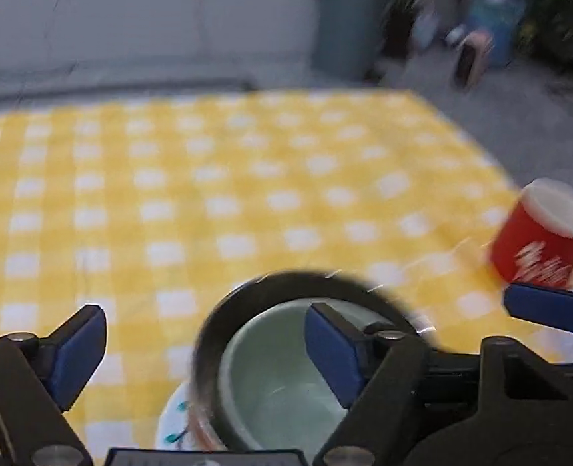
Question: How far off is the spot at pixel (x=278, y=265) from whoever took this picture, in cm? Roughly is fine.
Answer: 43 centimeters

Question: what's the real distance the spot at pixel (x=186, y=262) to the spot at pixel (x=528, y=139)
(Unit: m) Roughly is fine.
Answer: 1.64 meters

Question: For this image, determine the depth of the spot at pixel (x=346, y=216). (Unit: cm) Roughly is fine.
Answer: 49 centimeters

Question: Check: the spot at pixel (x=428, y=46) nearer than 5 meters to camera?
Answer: yes

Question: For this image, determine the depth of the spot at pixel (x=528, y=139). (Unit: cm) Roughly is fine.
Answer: 167 centimeters

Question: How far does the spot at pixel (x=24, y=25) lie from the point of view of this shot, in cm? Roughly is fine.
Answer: 139 centimeters

